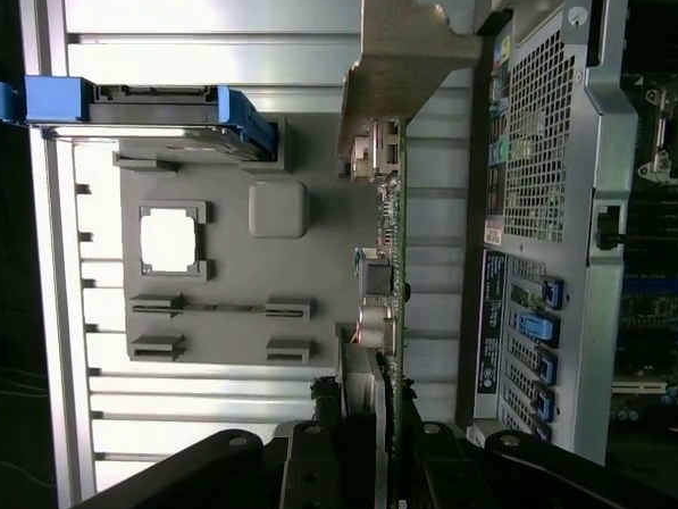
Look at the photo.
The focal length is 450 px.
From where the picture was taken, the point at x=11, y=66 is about 46.7 in away.
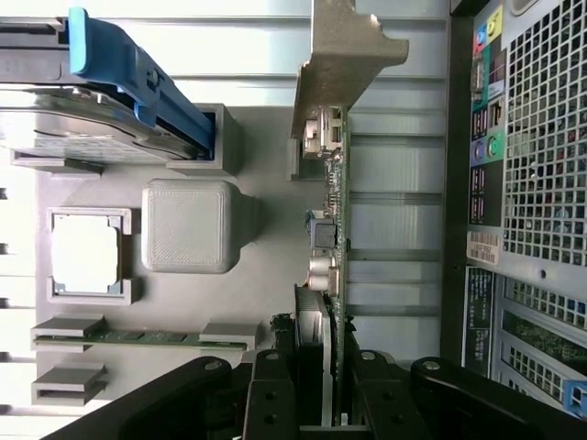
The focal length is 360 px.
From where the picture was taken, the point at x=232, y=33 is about 9.8 in away.
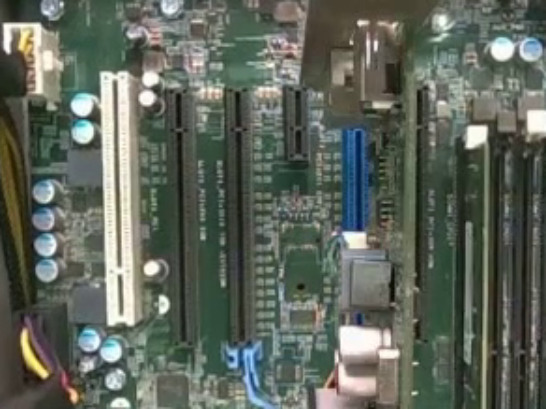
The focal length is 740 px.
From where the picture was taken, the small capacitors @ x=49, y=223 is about 10.1 in away.
